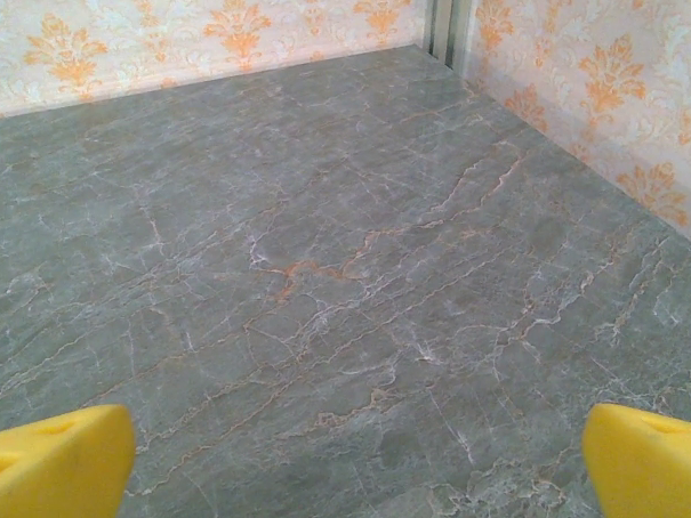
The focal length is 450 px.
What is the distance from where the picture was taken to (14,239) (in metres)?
0.26

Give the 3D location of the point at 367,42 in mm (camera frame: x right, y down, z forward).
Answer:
(22, -222, 456)

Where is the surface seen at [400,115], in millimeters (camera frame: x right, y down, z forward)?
(43, -112, 348)

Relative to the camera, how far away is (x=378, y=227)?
254mm

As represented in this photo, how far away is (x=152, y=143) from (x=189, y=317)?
0.18 metres

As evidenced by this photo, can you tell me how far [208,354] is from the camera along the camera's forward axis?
0.20 metres

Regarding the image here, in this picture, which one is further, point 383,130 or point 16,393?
point 383,130

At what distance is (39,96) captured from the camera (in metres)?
0.38

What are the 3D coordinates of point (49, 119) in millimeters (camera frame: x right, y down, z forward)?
(-239, -113, 364)

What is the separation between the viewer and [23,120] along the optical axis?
364mm

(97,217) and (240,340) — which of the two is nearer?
(240,340)

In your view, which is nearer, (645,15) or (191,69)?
(645,15)

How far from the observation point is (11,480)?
0.07 metres

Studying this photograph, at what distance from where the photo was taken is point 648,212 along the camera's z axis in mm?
255

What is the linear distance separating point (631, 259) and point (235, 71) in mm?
367

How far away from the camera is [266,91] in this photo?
0.39 m

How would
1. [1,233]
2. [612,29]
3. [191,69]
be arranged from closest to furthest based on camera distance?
[1,233] < [612,29] < [191,69]

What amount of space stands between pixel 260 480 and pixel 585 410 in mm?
127

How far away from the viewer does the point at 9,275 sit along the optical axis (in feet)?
0.78

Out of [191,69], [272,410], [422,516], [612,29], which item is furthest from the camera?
[191,69]

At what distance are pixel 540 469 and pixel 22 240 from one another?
0.944 feet

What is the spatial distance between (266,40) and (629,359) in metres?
0.39

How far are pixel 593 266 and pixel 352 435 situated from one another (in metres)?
0.15
